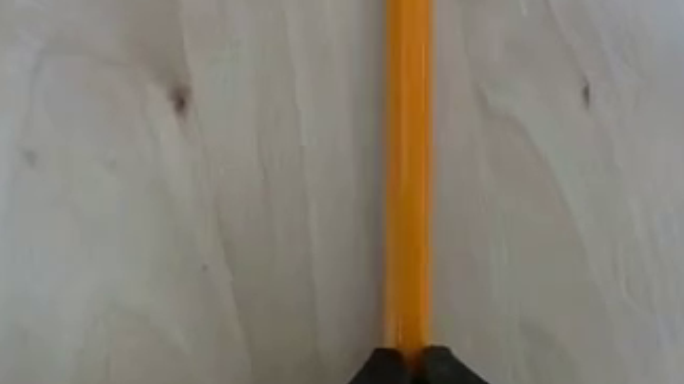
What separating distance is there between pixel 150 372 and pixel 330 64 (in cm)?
4.9

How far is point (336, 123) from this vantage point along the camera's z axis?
9.6cm

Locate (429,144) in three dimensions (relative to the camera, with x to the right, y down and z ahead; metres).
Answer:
(0.012, -0.006, 0.098)

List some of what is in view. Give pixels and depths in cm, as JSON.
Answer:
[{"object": "orange pencil", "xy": [406, 108], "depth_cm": 9.7}]

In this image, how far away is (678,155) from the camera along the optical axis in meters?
0.107

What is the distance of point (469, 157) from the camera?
3.92 inches

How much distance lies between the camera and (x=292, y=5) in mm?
95

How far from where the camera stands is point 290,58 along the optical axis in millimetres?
95

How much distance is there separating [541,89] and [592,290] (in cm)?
3.1

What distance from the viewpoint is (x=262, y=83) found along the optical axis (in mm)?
94

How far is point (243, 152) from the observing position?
93 mm

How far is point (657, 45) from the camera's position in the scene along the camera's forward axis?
107 millimetres

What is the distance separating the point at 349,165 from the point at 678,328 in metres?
0.058

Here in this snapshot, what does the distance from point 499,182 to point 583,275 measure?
0.77 inches

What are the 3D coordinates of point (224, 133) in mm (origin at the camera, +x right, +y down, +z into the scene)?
(-16, -8, 93)
